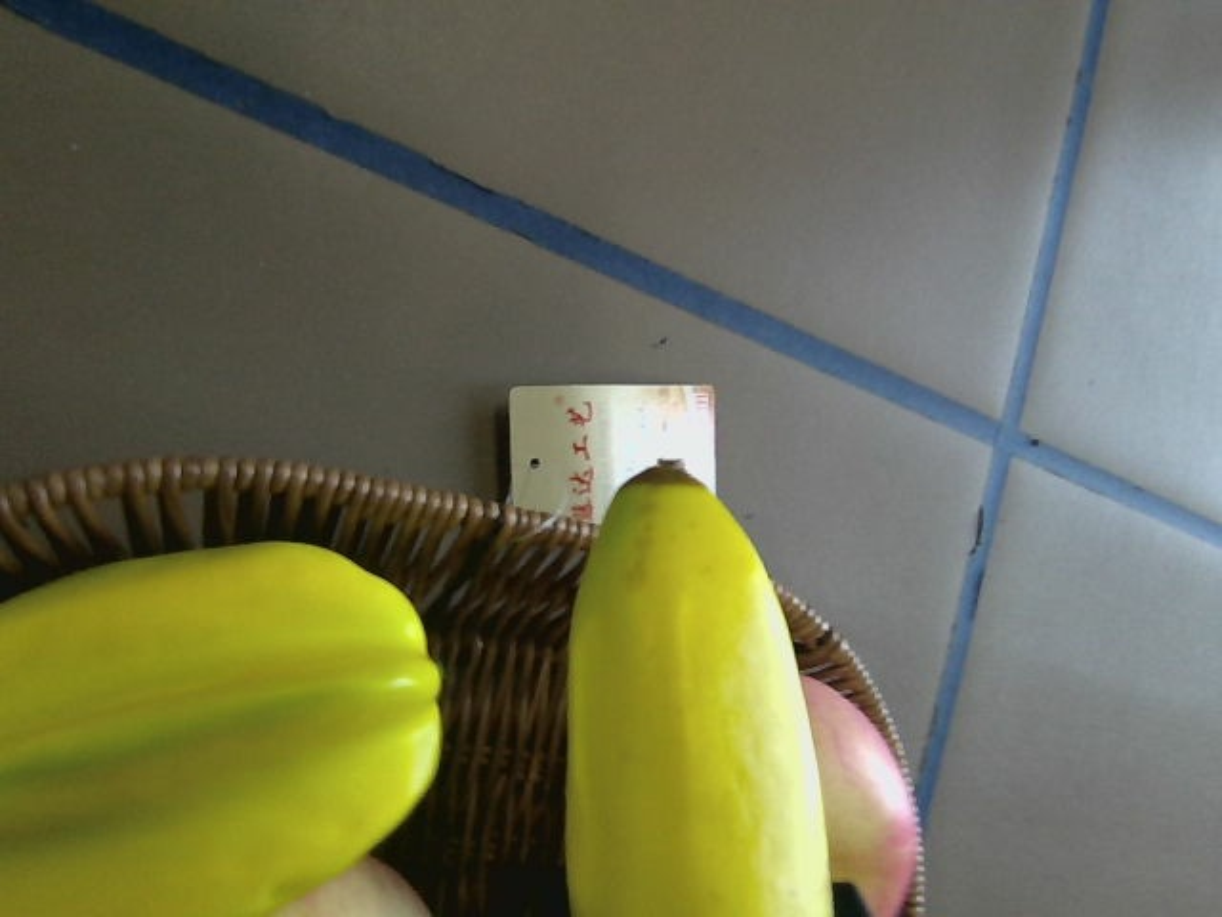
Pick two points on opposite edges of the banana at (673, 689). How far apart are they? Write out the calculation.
Physical size ≈ 3.5 cm
Opposite edges: (569, 689), (800, 689)
Apparent size = 800 - 569 = 231 px
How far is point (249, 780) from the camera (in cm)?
14.5
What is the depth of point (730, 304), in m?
0.283
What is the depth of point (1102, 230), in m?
0.370
